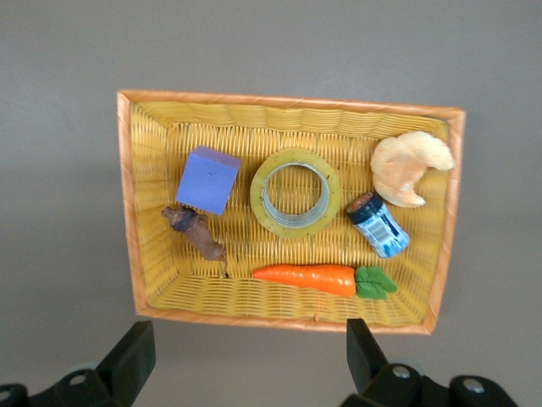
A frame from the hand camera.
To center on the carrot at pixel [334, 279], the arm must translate right.
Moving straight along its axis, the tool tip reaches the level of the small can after 24.7 centimetres.
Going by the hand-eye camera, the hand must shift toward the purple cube up.
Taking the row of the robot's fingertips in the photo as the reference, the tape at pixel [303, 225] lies above it.
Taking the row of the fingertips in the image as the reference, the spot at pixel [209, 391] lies below it.
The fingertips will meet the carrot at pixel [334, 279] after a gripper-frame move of 9.6 centimetres right, 7.2 centimetres down and 27.0 centimetres forward.
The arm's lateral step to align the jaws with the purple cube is 5.7 centimetres left.
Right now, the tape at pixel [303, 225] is 25.7 centimetres from the gripper tips.
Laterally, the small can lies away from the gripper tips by 13.2 centimetres right.
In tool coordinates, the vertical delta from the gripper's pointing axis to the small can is 2.2 centimetres up.
